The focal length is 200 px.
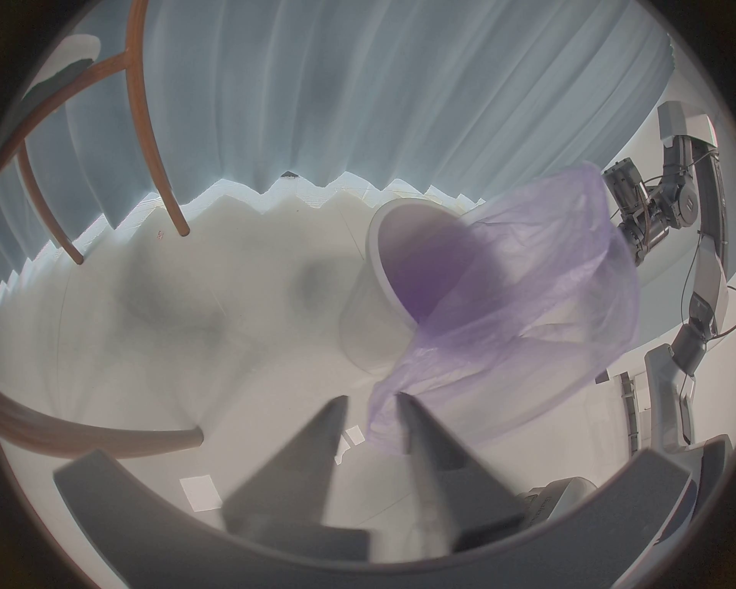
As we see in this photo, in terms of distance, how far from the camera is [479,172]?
2.395ft

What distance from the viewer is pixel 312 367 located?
1.102ft

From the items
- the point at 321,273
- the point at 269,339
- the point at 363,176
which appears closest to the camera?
the point at 269,339

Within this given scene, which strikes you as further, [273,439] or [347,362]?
[347,362]

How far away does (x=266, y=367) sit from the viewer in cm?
30.9

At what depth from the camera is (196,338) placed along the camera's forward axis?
0.922 feet

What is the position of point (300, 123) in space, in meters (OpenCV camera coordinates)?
(-0.169, -0.428, 0.386)

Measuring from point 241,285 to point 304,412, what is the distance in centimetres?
26.7

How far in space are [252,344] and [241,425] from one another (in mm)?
138

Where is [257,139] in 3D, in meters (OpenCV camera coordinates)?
(-0.233, -0.329, 0.319)

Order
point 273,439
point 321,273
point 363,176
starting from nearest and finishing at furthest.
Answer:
point 273,439 → point 321,273 → point 363,176

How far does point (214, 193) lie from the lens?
1.415 ft

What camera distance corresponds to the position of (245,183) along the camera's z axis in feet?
1.421

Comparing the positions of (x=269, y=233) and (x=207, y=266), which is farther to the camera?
(x=269, y=233)

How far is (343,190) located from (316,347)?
507 mm

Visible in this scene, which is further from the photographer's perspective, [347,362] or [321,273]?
[321,273]

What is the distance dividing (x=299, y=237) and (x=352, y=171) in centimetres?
32.6

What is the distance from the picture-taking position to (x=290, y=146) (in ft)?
1.447

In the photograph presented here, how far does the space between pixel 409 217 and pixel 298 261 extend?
0.270m

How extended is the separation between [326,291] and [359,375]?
7.23 inches

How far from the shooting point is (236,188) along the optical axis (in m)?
0.465

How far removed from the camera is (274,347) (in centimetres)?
32.9

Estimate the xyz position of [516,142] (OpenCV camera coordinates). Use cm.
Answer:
(62.8, -64.2, 57.9)
